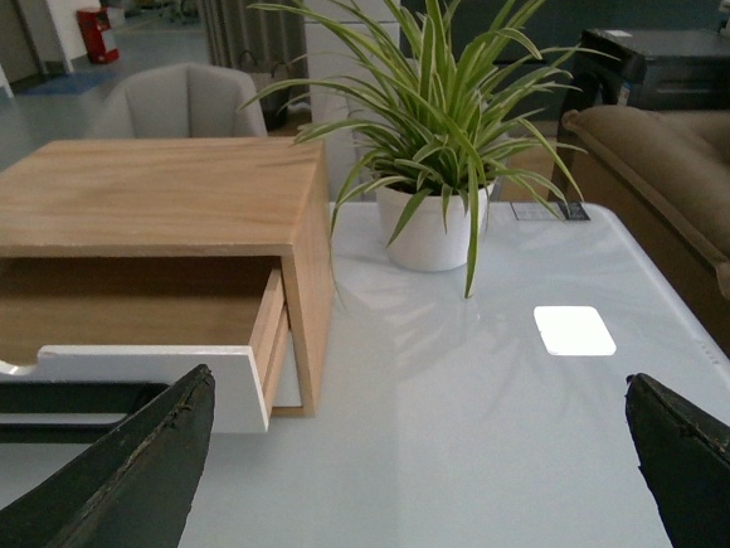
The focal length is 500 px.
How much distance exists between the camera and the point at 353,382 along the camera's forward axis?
0.568 meters

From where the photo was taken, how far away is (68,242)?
0.409 meters

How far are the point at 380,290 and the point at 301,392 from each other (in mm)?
255

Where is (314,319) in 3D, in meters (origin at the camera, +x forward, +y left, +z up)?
(0.512, 0.051, -0.046)

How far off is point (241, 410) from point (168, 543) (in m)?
0.271

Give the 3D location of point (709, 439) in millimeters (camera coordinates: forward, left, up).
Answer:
(76, -54, -26)

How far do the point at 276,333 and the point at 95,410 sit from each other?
0.451 feet

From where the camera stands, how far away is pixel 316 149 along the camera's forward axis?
1.913 feet

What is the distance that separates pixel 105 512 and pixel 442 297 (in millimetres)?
651

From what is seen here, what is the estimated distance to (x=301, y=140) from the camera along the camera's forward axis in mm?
594

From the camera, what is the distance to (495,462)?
18.78 inches

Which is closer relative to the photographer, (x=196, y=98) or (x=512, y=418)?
(x=512, y=418)

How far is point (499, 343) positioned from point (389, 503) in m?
0.257

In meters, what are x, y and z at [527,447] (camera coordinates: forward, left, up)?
(0.490, -0.162, -0.172)

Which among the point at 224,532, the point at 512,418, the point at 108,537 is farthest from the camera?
the point at 512,418

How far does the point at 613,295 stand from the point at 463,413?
326 millimetres

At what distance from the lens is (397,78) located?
2.028 feet

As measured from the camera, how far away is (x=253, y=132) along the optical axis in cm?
125.5

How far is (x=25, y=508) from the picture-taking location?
0.210 feet

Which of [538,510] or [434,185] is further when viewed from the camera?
[434,185]

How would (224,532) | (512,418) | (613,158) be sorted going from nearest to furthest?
1. (224,532)
2. (512,418)
3. (613,158)

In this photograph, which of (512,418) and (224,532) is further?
(512,418)

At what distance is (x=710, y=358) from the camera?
0.593 meters
